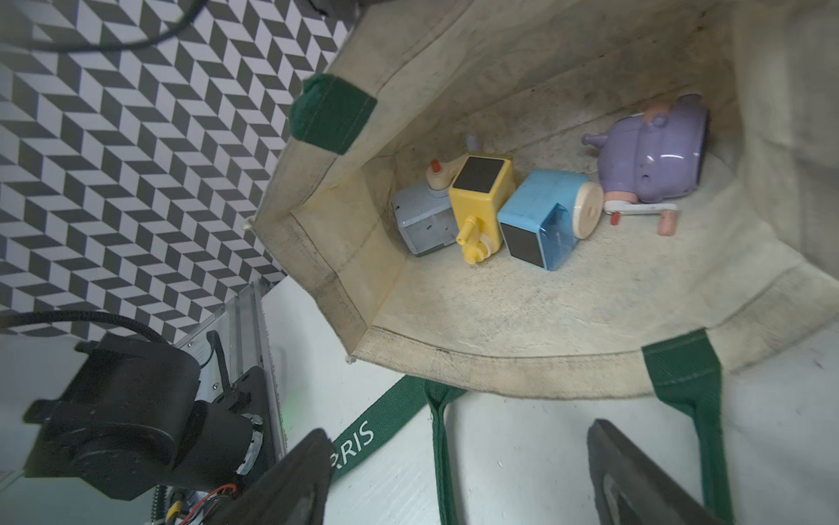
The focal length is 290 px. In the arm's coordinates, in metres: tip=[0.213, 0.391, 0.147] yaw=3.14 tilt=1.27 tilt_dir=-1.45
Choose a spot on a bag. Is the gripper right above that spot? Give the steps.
Bag: at (523, 318)
Going straight down, the gripper lands at: (512, 505)
Error right in the image ~ 0.033 m
Error up in the image ~ 0.113 m
Image right, in the arm's axes = (cos(yaw), sin(yaw)) = (cos(3.14), sin(3.14)) = (-1.000, 0.002)
Image up, in the arm's axes = (-sin(yaw), cos(yaw)) = (-0.002, -1.000)
Move = error right * image right + error up * image up = 0.033 * (-1.000, 0.002) + 0.113 * (-0.002, -1.000) = (-0.033, -0.113) m
Goal = tip + move = (0.213, 0.391) + (-0.033, -0.113) = (0.180, 0.278) m
Distance to move = sqrt((-0.033)**2 + (-0.113)**2) = 0.118 m
Lined up (within 0.02 m)? 0.118 >= 0.02, so no
